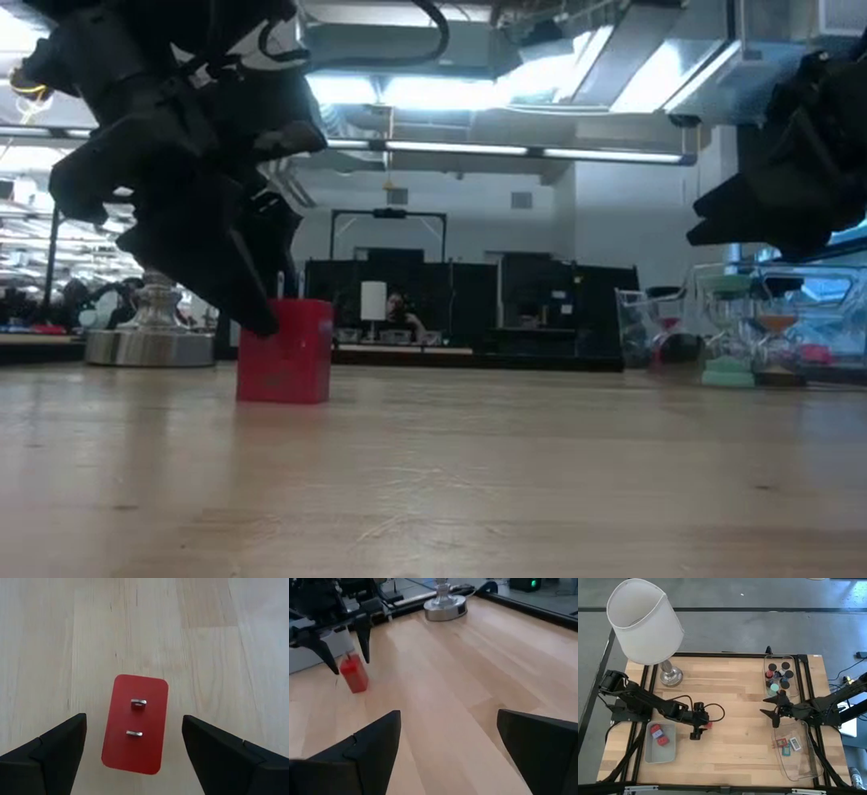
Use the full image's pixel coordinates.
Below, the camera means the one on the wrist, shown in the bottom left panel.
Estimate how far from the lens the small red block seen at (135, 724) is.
93 mm

